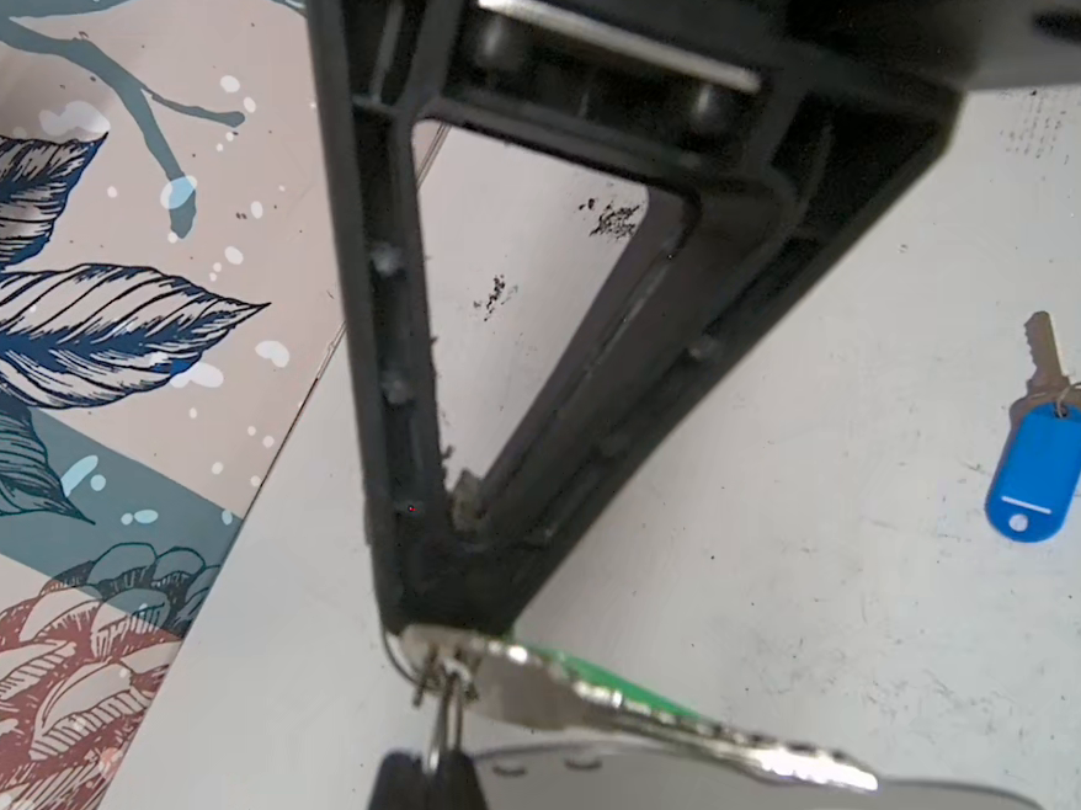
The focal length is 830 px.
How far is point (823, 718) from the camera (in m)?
0.291
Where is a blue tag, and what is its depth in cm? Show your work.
Pixel: (1036, 481)
Opposite edges: (1013, 539), (1064, 406)
Span in pixels = √((1064 − 1013)² + (539 − 406)²) = 142 px
Real span ≈ 4.8 cm
Depth = focal length × real span / span in pixels = 830 × 4.8 / 142 = 28.1 cm
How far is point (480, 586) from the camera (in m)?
0.103
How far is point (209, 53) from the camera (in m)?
0.613
